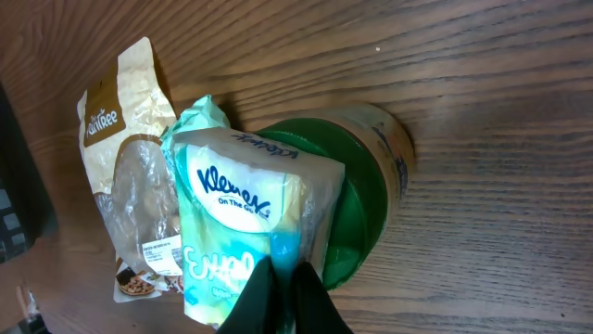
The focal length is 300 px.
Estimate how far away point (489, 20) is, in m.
0.130
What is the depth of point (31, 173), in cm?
45.0
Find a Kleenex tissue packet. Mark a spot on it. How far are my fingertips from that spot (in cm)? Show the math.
Where the fingertips would meet: pixel (293, 276), depth ≈ 9.5 cm
Kleenex tissue packet: pixel (258, 188), depth ≈ 8.1 cm
Forward = object depth − fingertip depth = 8.1 − 9.5 = -1.4 cm
Right of the fingertips ≈ -0.9 cm
Down from the fingertips ≈ -2.9 cm
Distance = √(forward² + right² + down²) = √((-1.4)² + (-0.9)² + (-2.9)²) = 3.3 cm
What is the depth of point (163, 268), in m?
0.273
